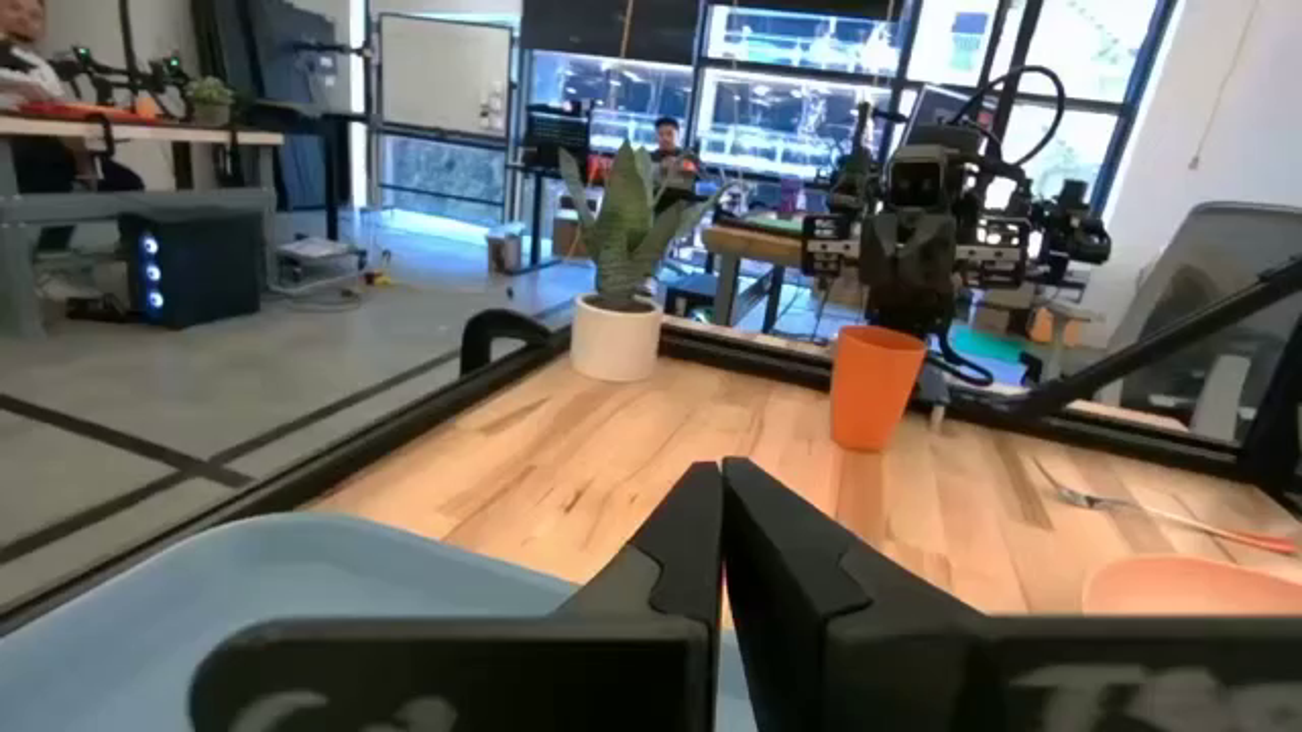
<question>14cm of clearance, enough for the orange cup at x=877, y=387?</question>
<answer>Yes.</answer>
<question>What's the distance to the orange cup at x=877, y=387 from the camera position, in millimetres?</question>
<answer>Approx. 565mm.</answer>
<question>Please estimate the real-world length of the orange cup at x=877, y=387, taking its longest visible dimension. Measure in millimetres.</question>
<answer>Approx. 116mm.</answer>
